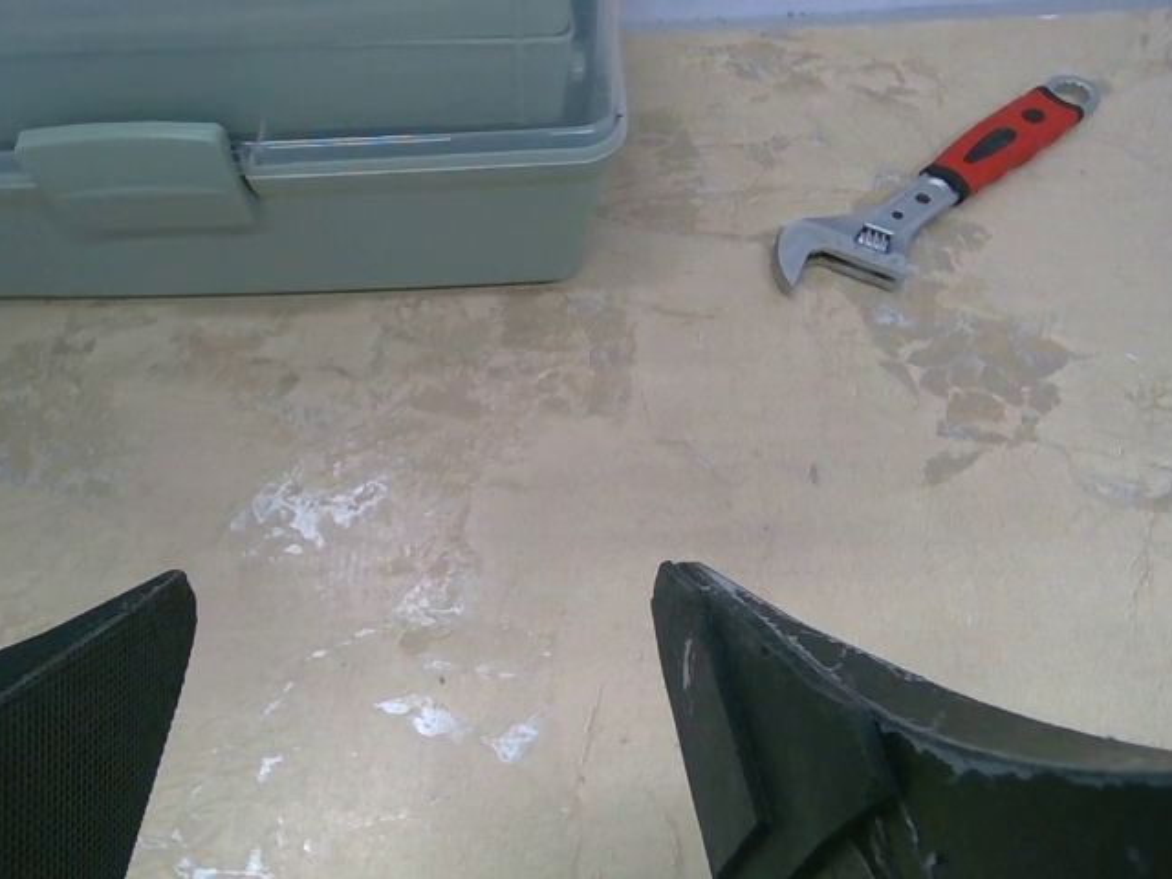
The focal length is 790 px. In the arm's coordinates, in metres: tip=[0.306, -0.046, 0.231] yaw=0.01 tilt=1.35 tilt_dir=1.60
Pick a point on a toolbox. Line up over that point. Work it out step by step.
Toolbox: at (41, 147)
Going straight down, the gripper lands at: (486, 745)
Error right in the picture ≈ -0.178 m
Error up in the picture ≈ 0.214 m
Picture right, in the arm's axes = (cos(yaw), sin(yaw)) = (cos(0.01), sin(0.01)) = (1.000, 0.010)
Picture up, in the arm's axes = (-sin(yaw), cos(yaw)) = (-0.010, 1.000)
Move = error right × picture right + error up × picture up = -0.178 × (1.000, 0.010) + 0.214 × (-0.010, 1.000) = (-0.180, 0.212) m
New position = tip + move = (0.306, -0.046) + (-0.180, 0.212) = (0.126, 0.166) m
Distance to move = √((-0.180)² + 0.212²) = 0.278 m
Lined up before moving (within 0.02 m)? 0.278 ≥ 0.02, so no
